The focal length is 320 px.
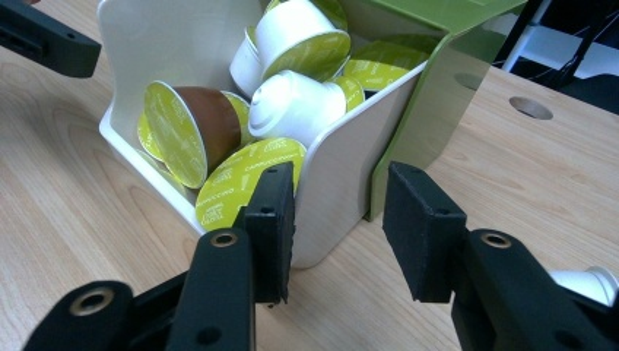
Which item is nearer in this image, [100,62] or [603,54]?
[100,62]

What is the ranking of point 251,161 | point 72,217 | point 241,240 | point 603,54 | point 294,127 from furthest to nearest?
point 603,54 → point 72,217 → point 294,127 → point 251,161 → point 241,240

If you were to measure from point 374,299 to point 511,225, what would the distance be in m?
0.130

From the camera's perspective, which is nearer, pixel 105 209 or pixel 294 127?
pixel 294 127

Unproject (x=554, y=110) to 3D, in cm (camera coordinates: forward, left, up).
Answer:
(38.3, -29.8, 7.9)

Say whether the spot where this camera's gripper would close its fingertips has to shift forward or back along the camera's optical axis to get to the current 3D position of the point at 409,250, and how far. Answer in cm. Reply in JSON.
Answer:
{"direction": "back", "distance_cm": 2.8}

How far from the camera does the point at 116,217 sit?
0.195 meters

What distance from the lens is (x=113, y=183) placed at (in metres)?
0.212

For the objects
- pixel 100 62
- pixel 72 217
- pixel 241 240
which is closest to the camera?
pixel 241 240

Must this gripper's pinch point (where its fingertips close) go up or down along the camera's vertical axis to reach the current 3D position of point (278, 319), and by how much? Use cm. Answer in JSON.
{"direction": "down", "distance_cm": 6.8}

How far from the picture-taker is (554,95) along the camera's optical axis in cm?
41.6

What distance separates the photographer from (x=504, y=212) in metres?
0.243

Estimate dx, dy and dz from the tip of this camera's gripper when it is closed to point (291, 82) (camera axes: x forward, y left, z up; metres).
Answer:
(0.039, 0.017, 0.051)

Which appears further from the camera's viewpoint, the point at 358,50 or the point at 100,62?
the point at 100,62

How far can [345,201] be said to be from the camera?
0.161 metres

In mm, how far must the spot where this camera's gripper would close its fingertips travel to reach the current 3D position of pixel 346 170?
14

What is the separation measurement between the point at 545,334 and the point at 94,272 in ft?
0.640

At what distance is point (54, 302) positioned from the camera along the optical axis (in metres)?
0.156

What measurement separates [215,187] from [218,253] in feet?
0.208

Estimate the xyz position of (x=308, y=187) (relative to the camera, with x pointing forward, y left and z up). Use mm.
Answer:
(99, 0, -4)

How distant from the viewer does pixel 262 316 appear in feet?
0.540

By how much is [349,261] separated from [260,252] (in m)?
0.131

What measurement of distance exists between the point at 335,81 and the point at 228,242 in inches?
4.91

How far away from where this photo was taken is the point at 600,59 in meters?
1.328

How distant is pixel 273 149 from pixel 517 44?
182.9 centimetres

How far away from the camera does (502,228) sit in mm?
231

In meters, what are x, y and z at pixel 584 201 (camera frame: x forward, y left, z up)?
(0.267, -0.233, -0.022)
